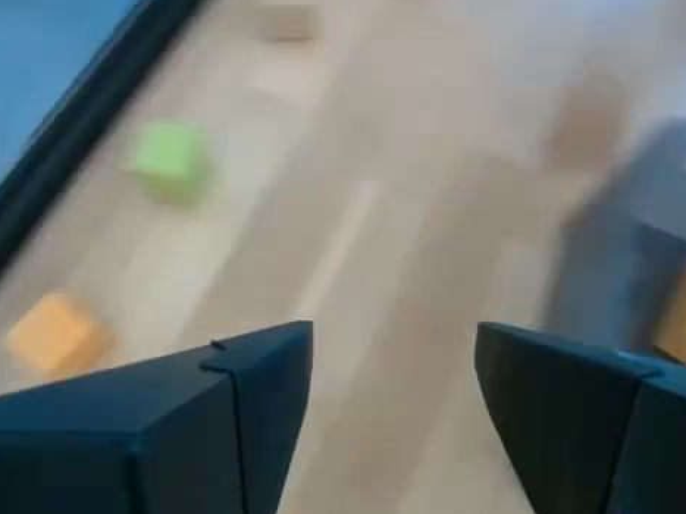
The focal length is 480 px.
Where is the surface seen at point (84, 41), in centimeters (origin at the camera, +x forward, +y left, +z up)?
(30.8, 16.6, 13.9)

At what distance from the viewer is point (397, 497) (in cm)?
24.2

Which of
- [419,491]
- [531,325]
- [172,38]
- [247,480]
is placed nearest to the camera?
[247,480]

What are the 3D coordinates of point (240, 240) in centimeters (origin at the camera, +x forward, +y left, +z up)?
(27.8, 6.0, 1.0)

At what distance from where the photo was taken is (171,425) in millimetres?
45

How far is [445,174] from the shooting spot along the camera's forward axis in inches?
11.86

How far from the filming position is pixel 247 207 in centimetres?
28.5

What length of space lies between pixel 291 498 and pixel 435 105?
9.90 inches

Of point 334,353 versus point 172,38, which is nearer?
point 334,353

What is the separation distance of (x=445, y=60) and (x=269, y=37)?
12.1 cm

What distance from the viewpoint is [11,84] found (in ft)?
0.973

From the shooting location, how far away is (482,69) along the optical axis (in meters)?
0.326

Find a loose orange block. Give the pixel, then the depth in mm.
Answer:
[56,334], 229 mm

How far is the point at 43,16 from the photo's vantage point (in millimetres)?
317

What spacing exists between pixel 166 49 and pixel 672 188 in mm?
323

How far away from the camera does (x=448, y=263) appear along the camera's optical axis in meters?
0.283

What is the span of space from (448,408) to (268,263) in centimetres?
12.9

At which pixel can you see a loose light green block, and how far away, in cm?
(172, 159), 26.0 cm

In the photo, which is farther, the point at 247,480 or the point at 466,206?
the point at 466,206
